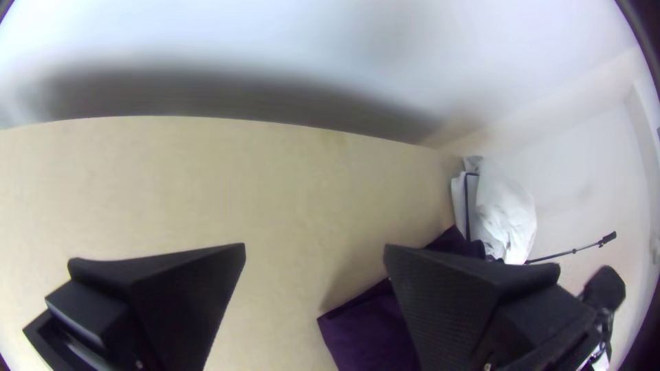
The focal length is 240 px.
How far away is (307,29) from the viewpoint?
319mm

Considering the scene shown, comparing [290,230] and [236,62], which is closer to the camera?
[290,230]

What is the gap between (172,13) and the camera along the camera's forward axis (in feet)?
0.725

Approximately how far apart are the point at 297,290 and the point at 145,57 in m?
0.424

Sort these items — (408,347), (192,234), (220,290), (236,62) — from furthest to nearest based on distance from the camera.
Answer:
(236,62) > (408,347) > (192,234) > (220,290)

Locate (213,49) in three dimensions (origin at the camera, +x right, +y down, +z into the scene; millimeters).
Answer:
(-165, -233, 316)

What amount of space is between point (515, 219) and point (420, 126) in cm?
48.1

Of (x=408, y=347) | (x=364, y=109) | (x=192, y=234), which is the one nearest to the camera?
(x=192, y=234)

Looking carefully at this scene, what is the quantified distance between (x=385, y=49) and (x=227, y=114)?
37.2 centimetres

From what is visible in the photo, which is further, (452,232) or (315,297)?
(452,232)

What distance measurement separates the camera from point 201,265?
0.072m

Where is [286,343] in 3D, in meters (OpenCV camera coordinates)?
(-0.027, 0.155, 0.204)

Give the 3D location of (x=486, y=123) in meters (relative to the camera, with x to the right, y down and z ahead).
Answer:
(0.745, -0.288, 0.793)

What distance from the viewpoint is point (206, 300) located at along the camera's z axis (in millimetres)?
73

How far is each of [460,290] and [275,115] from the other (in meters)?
0.561

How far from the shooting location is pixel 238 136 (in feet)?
0.804

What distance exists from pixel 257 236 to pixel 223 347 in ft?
0.384

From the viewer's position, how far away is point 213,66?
353 mm

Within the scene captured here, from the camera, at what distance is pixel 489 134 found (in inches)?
32.65

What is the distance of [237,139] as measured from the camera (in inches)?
9.57

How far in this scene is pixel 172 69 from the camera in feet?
1.071

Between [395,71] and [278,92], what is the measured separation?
0.260 metres

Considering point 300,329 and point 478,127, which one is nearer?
point 300,329
